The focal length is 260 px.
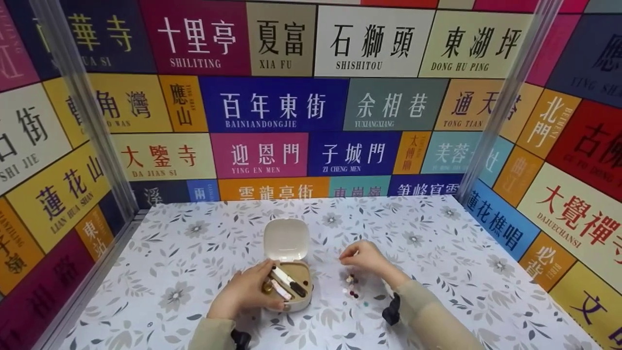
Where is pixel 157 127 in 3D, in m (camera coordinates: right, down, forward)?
(-0.432, -0.152, 0.753)

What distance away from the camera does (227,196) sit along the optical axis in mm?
902

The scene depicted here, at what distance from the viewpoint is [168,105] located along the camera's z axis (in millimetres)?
720

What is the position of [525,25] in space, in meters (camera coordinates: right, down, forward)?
(0.598, -0.416, 0.694)

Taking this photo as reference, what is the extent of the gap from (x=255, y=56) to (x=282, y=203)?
473 mm

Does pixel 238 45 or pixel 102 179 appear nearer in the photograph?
pixel 238 45

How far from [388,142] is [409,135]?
73mm

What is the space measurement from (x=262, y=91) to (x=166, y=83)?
0.831 feet

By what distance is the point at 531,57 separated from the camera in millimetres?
711

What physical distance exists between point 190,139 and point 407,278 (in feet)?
2.293

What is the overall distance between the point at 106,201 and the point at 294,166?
1.923ft

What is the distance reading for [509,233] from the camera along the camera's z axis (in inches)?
31.69

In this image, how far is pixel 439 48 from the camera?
0.704 meters

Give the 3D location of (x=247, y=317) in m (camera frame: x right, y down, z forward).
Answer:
(-0.124, 0.300, 0.556)

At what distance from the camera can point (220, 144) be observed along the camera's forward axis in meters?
0.804

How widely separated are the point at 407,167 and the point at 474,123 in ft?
0.818

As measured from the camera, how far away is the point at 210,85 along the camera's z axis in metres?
0.697

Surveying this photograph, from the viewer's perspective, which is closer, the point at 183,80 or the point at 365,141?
the point at 183,80

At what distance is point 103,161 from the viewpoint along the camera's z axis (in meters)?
0.763

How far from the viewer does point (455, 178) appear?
38.07 inches

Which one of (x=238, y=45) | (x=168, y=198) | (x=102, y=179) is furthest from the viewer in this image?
(x=168, y=198)

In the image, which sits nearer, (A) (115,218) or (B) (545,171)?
(B) (545,171)

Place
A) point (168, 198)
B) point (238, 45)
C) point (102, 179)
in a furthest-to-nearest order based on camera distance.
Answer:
point (168, 198) → point (102, 179) → point (238, 45)
